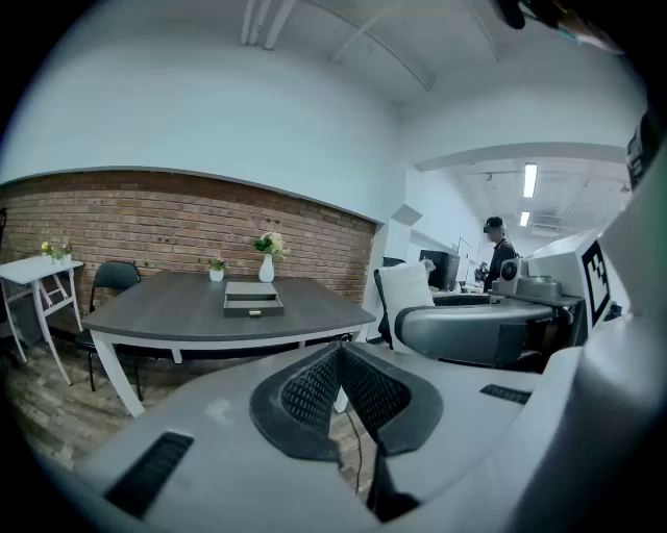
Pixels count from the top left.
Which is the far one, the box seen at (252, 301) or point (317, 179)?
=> point (317, 179)
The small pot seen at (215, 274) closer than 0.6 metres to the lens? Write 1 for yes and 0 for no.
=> 0
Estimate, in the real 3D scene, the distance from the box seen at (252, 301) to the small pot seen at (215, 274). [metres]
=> 0.415 metres
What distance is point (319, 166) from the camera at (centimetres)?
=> 113.8 centimetres
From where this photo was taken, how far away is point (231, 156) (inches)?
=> 31.2 inches
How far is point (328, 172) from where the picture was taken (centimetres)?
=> 119.3 centimetres
